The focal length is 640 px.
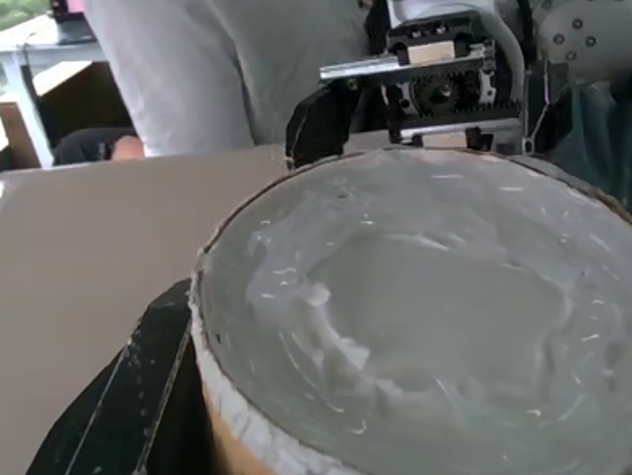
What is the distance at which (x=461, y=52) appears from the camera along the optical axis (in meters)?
0.237

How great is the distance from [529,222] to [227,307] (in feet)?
0.119

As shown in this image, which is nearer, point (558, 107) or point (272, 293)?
point (272, 293)

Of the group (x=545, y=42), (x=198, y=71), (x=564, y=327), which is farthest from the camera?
(x=198, y=71)

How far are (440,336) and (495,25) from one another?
21.2 centimetres

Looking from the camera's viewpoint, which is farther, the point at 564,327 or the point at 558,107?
the point at 558,107

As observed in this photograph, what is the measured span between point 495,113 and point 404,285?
7.50 inches

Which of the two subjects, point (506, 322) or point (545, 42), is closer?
point (506, 322)

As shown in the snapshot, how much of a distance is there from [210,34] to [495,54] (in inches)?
23.04

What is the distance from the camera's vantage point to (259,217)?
77 mm

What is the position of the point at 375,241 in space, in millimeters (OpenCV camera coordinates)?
(7, 0, 74)

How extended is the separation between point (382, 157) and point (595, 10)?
271 mm

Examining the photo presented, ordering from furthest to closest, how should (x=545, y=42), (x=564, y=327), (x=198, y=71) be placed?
(x=198, y=71), (x=545, y=42), (x=564, y=327)

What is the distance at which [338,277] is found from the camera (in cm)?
7.0

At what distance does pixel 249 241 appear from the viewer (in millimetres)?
74

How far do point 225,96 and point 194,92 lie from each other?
0.037 metres

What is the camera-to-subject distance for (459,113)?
246 millimetres

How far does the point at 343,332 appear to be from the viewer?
0.211ft

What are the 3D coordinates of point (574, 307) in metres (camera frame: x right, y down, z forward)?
(0.027, 0.007, 0.065)

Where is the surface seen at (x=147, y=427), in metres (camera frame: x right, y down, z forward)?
(-0.016, 0.018, 0.062)

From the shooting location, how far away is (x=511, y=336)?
0.209ft

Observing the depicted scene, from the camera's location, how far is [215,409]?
0.062 metres

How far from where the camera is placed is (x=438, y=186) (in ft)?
0.257
